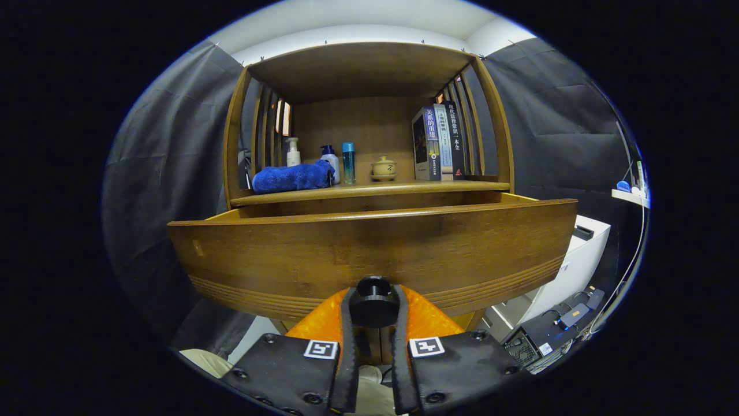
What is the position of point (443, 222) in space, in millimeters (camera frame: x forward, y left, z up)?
(139, -53, -6)

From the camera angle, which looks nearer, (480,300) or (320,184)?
(480,300)

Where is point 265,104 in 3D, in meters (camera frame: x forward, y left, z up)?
(0.356, 0.291, 0.343)

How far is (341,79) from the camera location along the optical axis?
0.407m

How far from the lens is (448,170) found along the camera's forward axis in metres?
0.460

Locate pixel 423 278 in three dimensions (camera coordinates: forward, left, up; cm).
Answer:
(15.0, -4.2, -6.1)

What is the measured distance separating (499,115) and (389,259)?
0.376 metres

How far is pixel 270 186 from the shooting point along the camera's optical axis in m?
0.340

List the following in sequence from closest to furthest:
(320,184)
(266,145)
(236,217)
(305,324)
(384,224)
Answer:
(305,324)
(384,224)
(236,217)
(320,184)
(266,145)

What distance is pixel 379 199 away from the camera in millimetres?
345

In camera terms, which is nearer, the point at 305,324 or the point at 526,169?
the point at 305,324

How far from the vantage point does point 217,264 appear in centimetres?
14.6

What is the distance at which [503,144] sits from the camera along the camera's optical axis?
279mm

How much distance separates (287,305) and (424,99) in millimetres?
773

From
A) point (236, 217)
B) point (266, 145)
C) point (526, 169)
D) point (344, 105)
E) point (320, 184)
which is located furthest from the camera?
point (526, 169)

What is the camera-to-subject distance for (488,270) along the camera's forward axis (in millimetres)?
153

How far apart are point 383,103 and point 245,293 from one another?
711 mm

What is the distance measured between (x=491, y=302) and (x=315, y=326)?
0.593ft

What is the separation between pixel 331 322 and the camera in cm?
9.1

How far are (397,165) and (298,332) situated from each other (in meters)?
0.621

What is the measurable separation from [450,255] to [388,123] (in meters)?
0.597

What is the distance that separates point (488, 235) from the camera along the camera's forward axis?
0.472ft

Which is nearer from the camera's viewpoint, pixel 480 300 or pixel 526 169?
pixel 480 300
